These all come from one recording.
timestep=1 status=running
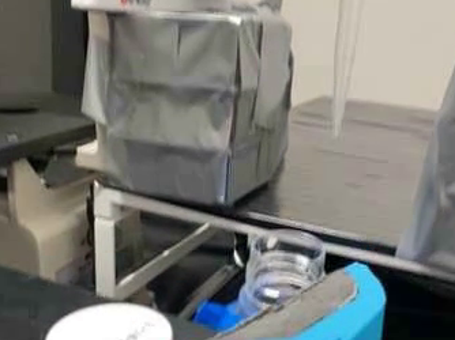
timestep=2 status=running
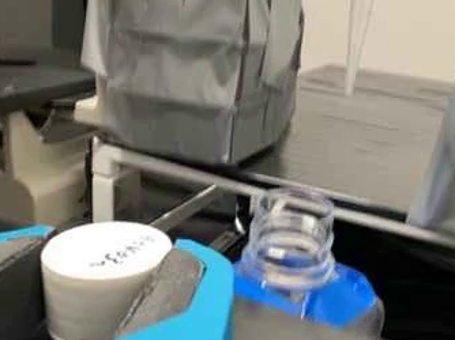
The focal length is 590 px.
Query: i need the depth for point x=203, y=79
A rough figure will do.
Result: I'd estimate 0.35 metres.
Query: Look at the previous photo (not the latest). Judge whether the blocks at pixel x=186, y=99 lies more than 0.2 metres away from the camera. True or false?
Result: true
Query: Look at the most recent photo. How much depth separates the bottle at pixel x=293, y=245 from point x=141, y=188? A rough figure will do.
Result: by 0.28 metres
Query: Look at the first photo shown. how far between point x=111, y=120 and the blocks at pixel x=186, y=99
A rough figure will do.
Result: Approximately 0.06 metres.
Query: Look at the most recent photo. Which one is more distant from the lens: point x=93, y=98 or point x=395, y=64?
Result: Point x=395, y=64, it's more distant.
